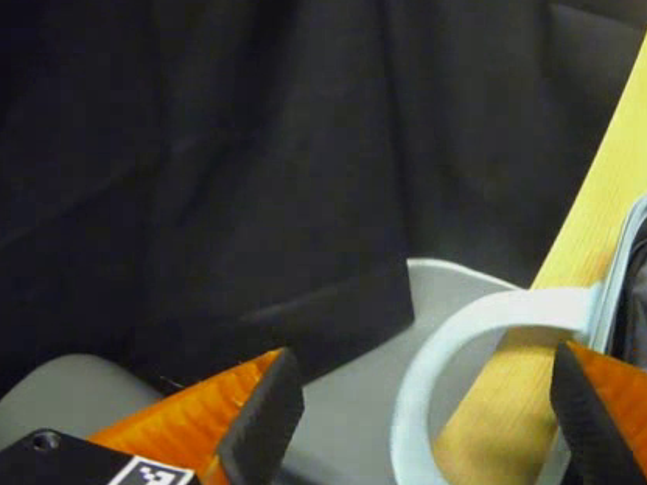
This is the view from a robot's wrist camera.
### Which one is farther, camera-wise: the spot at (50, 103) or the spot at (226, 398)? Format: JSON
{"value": "spot at (50, 103)"}

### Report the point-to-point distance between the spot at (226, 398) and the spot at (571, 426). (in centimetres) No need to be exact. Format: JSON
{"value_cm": 9}

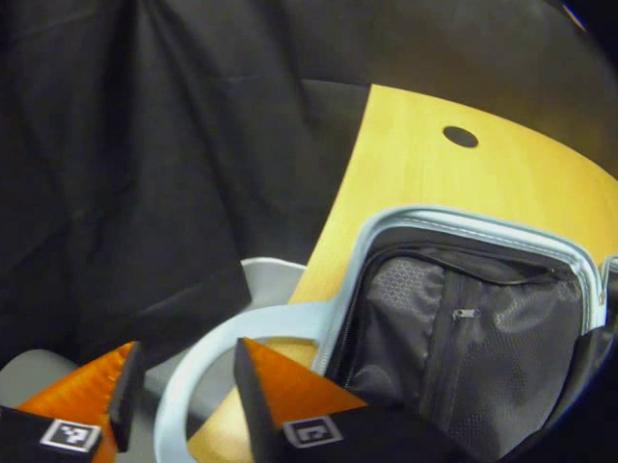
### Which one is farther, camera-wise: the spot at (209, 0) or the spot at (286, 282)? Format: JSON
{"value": "spot at (286, 282)"}

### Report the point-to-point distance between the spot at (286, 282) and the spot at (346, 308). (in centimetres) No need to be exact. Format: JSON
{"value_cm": 94}

